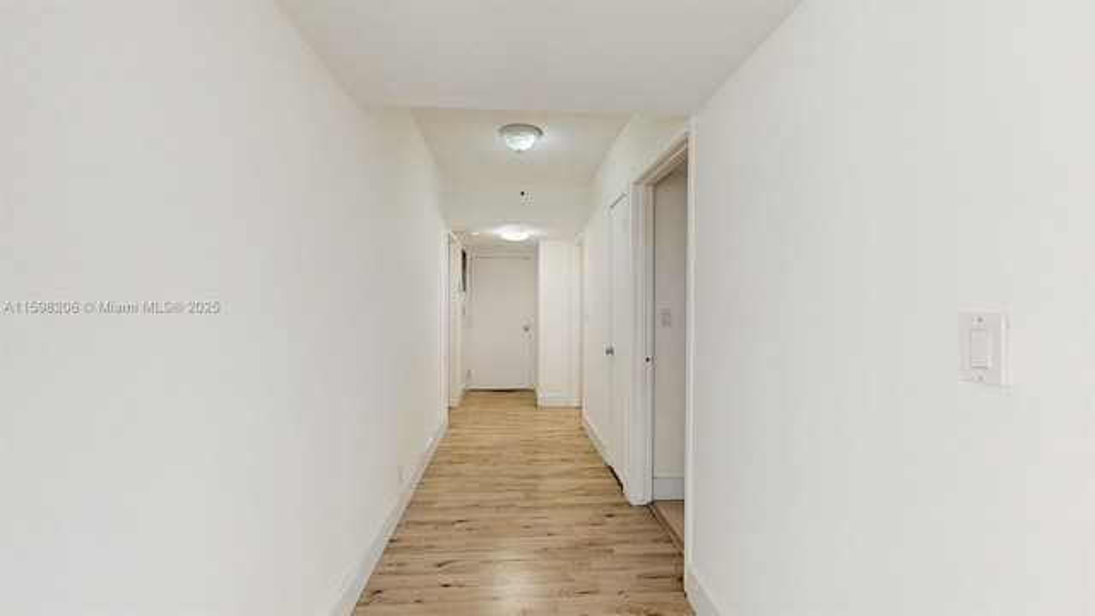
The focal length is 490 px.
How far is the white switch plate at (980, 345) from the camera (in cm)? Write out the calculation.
Edge pixels: (983, 313), (984, 384)
True size ≈ 11.6 cm
Size in pixels = sqrt((984 - 983)^2 + (384 - 313)^2) = 71 px
Distance = focal length * true size / size in pixels = 490 * 11.6 / 71 = 80.1 cm
